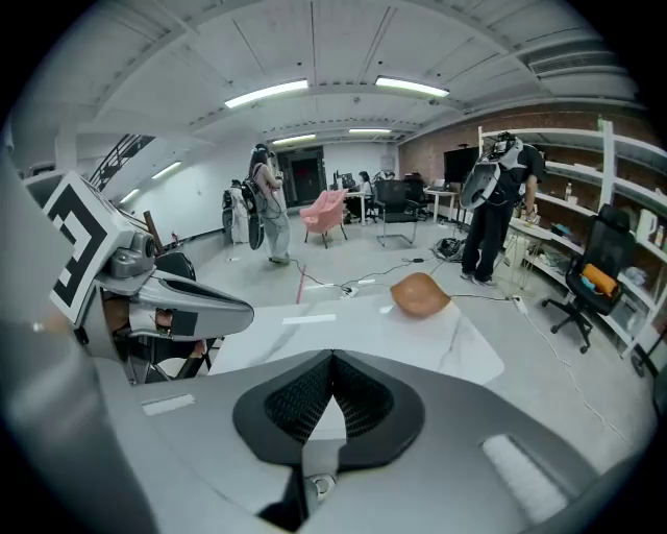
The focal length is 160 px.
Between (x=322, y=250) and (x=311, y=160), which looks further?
(x=311, y=160)

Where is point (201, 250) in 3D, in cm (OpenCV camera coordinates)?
(-288.3, -45.3, 283.1)

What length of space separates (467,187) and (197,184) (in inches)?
225.80

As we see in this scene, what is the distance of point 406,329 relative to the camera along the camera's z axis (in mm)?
532

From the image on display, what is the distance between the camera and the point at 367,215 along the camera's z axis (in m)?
3.832

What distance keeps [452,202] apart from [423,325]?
4.048 m

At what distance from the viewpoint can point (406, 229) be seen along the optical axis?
292.6 centimetres

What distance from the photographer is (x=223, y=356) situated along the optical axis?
18.84 inches

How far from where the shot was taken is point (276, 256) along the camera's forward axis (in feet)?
6.832

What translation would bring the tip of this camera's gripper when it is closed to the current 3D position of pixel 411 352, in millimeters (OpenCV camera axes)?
(258, 209, 344)

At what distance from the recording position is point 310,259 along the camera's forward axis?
2.176m

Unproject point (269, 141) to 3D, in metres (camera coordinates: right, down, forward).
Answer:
(-1.984, -4.013, 3.834)

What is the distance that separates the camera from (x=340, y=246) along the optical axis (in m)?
2.467

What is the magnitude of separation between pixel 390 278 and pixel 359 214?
8.678 ft

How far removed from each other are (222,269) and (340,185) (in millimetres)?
2744

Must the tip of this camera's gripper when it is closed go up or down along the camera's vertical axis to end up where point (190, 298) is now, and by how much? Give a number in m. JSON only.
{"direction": "up", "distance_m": 0.032}

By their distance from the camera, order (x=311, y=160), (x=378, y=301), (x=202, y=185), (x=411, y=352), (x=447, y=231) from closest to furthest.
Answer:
(x=411, y=352) → (x=378, y=301) → (x=447, y=231) → (x=202, y=185) → (x=311, y=160)

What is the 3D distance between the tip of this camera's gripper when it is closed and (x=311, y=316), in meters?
0.561

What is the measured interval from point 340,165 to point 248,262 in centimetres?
463.2

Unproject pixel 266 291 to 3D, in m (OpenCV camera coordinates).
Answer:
(-0.721, 0.213, 1.600)

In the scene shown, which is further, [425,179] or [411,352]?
[425,179]

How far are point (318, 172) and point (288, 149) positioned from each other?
4.334ft

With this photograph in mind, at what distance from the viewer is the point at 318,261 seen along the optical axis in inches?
82.44

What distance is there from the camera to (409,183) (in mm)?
3342

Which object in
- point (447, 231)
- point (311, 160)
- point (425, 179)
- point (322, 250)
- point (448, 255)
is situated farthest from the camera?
point (311, 160)

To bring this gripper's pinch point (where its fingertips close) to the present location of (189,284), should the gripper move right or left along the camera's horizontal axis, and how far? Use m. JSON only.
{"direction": "left", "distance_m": 0.134}

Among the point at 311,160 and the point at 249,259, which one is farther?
the point at 311,160
